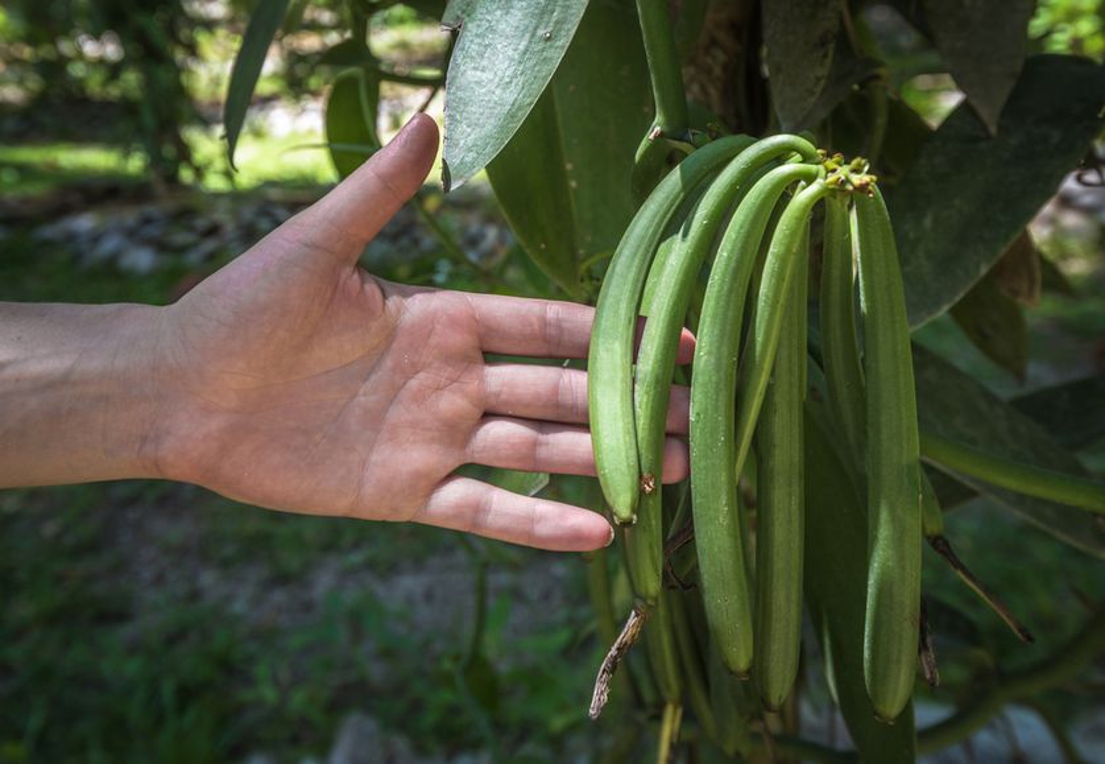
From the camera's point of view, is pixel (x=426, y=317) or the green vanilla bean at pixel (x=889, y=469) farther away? Pixel (x=426, y=317) is farther.
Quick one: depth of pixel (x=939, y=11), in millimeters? It's about 666 millimeters away.
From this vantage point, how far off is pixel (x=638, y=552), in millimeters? 547 millimeters.
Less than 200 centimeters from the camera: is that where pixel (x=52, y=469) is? Yes.
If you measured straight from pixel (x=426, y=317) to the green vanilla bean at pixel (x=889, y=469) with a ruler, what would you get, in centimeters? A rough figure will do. The distance is about 21 centimeters.
